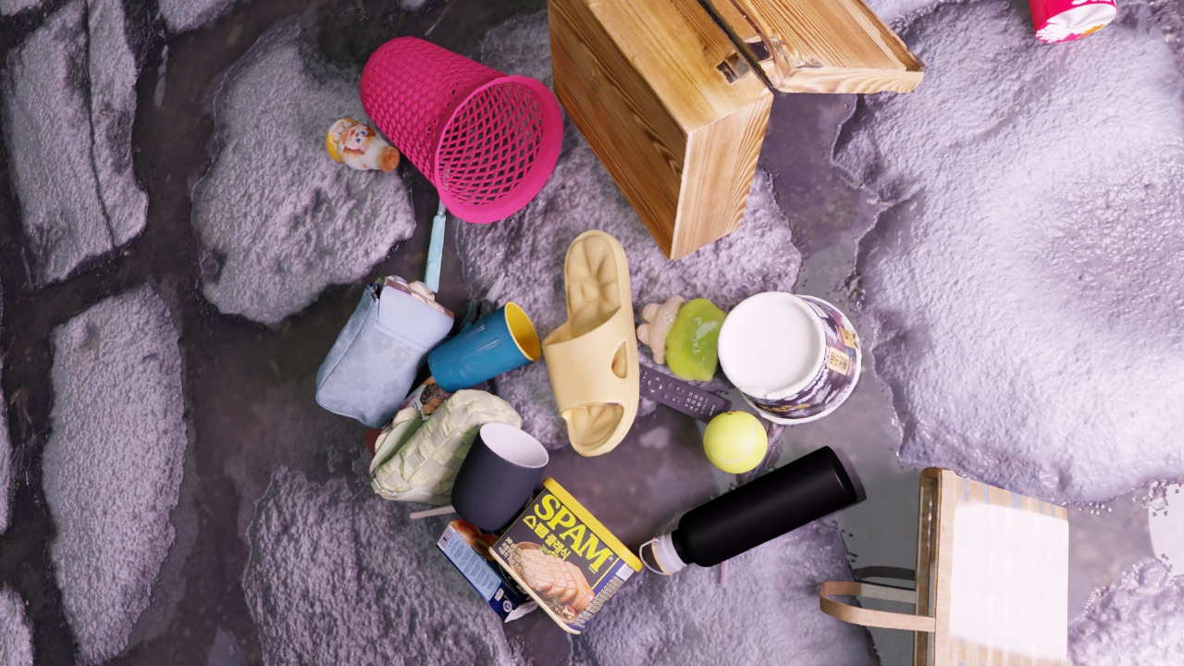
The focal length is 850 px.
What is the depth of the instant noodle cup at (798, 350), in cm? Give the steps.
Edge pixels: (718, 358), (861, 358)
Physical span across the view: about 14.4 cm
Span in the image = 861 - 718 = 143 px
Depth = focal length * physical span / span in the image = 850 * 14.4 / 143 = 85.6 cm
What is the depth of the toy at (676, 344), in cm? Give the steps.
Edge pixels: (636, 334), (719, 334)
Physical span across the view: about 9.1 cm
Span in the image = 719 - 636 = 83 px
Depth = focal length * physical span / span in the image = 850 * 9.1 / 83 = 93.2 cm
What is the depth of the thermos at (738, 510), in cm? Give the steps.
Edge pixels: (641, 561), (854, 469)
Physical span across the view: about 23.8 cm
Span in the image = sqrt((854 - 641)^2 + (561 - 469)^2) = 232 px
Depth = focal length * physical span / span in the image = 850 * 23.8 / 232 = 87.2 cm
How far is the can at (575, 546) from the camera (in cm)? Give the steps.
Edge pixels: (517, 516), (607, 601)
Physical span across the view: about 13.5 cm
Span in the image = sqrt((607 - 517)^2 + (601 - 516)^2) = 124 px
Depth = focal length * physical span / span in the image = 850 * 13.5 / 124 = 92.5 cm
